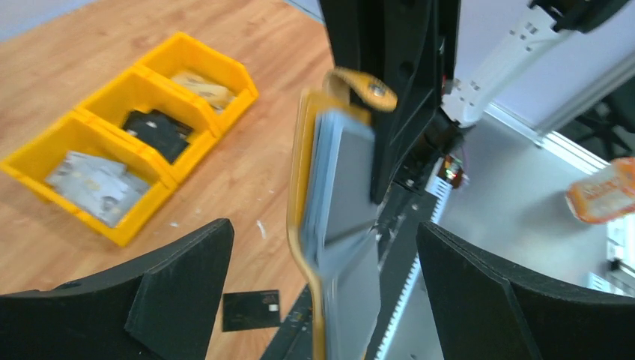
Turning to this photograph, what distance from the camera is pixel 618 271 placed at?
2.193 feet

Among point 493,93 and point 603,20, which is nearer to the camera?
point 603,20

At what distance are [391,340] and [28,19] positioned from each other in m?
0.875

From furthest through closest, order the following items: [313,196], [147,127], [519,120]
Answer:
1. [519,120]
2. [147,127]
3. [313,196]

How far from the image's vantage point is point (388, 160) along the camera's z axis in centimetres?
19.3

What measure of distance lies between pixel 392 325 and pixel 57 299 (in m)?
0.529

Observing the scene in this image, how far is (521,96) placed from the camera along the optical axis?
806 mm

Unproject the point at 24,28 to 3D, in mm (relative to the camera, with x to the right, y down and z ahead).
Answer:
(-568, -293, 609)

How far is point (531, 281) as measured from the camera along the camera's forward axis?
0.078 metres

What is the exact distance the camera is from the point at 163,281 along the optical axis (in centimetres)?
8.8

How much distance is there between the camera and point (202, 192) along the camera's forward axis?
1.786 feet

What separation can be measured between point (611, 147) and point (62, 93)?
9.255ft

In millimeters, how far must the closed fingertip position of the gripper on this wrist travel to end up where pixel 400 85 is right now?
84

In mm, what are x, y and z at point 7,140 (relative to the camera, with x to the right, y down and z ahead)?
(-498, -67, 505)

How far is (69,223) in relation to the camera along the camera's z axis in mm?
470

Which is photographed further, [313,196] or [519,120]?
[519,120]

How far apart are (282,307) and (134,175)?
0.314m

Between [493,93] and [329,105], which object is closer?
[329,105]

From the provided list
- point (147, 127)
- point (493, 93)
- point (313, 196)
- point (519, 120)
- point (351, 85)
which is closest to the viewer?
point (313, 196)

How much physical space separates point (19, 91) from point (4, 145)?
112mm

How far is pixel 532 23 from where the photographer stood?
1.418 ft

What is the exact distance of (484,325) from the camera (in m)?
0.084

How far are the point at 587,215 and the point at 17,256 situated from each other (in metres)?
1.034

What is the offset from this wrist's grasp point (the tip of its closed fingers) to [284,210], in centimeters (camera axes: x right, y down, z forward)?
(-6.6, 2.9, 41.7)

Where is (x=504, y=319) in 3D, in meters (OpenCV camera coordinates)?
(0.042, 0.032, 0.075)

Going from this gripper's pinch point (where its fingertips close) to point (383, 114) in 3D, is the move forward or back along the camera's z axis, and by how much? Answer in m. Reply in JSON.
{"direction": "forward", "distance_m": 0.030}

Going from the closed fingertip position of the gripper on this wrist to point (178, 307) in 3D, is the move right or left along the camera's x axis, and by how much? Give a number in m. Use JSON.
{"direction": "left", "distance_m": 0.043}
